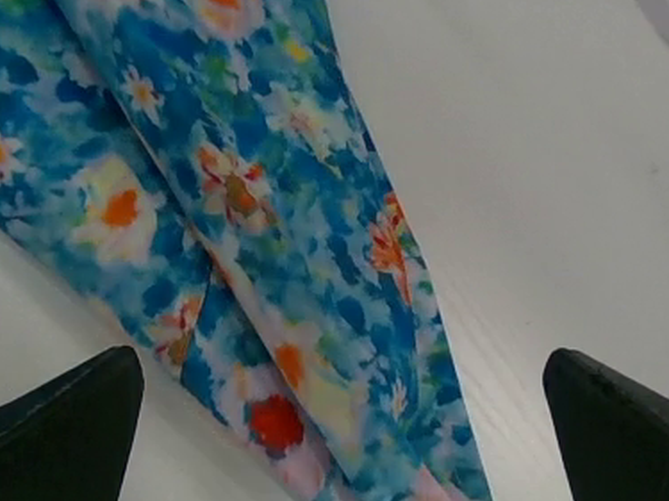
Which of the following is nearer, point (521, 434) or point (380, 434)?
point (380, 434)

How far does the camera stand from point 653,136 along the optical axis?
0.365m

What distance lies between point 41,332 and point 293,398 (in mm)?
95

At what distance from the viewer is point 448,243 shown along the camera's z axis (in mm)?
312

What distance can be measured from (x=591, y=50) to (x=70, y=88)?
0.862 ft

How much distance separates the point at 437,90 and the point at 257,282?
0.147 m

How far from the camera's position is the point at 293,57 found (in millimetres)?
279

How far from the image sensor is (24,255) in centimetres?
26.0

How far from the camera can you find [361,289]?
0.253 metres

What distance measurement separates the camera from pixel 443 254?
310 millimetres

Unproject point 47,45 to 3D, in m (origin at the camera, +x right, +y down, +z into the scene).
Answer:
(-0.102, -0.073, 0.253)

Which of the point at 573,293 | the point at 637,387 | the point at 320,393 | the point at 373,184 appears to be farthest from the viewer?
the point at 573,293

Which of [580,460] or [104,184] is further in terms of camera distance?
[104,184]

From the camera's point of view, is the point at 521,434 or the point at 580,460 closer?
the point at 580,460

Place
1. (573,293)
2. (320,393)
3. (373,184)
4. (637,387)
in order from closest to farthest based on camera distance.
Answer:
1. (637,387)
2. (320,393)
3. (373,184)
4. (573,293)

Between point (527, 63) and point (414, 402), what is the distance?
18.9 centimetres

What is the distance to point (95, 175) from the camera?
0.247m

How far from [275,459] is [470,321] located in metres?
0.106

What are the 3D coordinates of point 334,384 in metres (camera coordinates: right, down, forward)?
(0.000, 0.047, 0.245)

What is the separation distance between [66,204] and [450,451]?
0.172m

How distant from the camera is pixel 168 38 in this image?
246 mm

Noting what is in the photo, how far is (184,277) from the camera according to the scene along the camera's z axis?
25.1cm

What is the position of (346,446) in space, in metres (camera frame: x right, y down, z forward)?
(0.005, 0.070, 0.246)
